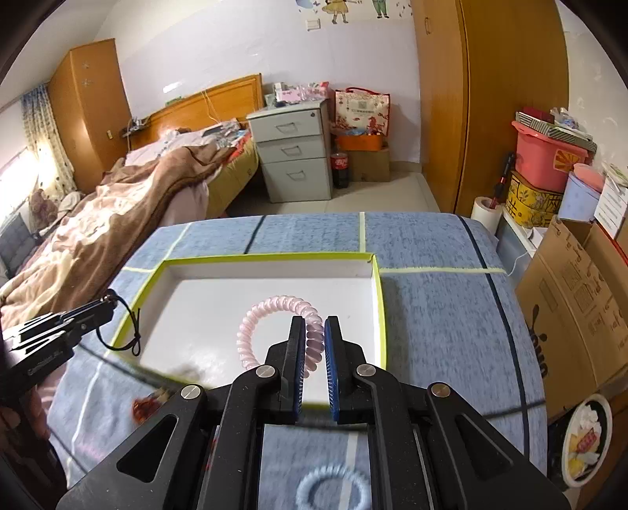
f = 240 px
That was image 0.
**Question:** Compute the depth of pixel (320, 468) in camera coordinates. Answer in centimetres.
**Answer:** 13.0

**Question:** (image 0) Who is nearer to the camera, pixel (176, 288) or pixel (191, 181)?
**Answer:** pixel (176, 288)

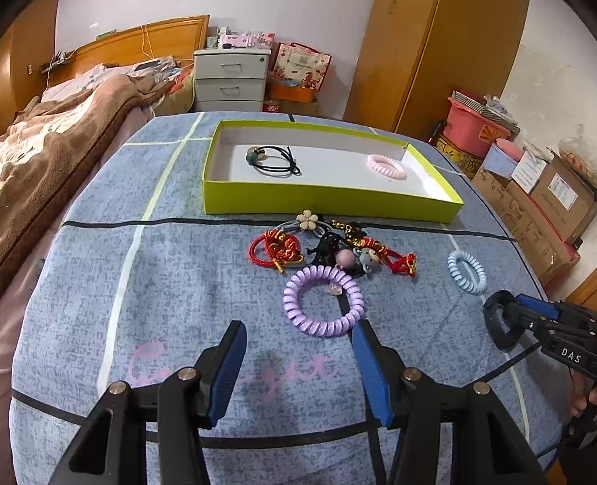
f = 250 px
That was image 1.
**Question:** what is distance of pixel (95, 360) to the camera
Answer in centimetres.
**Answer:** 10.0

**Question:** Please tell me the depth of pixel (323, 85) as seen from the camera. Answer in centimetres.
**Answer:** 154.4

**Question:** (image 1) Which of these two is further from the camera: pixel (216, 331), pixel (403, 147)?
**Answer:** pixel (403, 147)

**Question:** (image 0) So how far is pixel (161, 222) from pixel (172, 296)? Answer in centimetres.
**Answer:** 50.3

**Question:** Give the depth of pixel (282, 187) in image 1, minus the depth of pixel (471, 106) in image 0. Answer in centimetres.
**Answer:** -39.7

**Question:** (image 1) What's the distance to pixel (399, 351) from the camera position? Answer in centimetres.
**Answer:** 14.1

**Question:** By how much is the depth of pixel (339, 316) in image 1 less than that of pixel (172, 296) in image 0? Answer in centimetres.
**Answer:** 12.4

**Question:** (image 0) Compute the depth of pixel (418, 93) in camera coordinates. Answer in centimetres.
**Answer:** 118.8

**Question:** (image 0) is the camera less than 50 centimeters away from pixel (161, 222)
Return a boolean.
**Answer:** false

